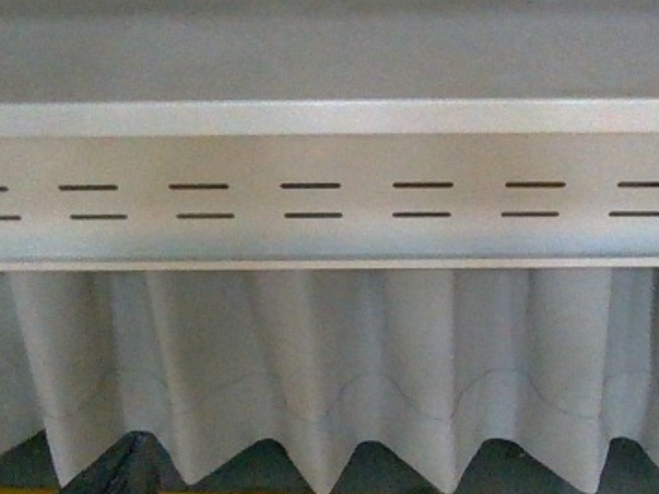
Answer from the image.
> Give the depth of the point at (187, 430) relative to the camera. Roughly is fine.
About 72 centimetres.
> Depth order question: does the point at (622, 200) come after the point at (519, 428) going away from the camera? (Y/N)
N
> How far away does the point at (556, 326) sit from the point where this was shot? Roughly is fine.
Its depth is about 74 centimetres.
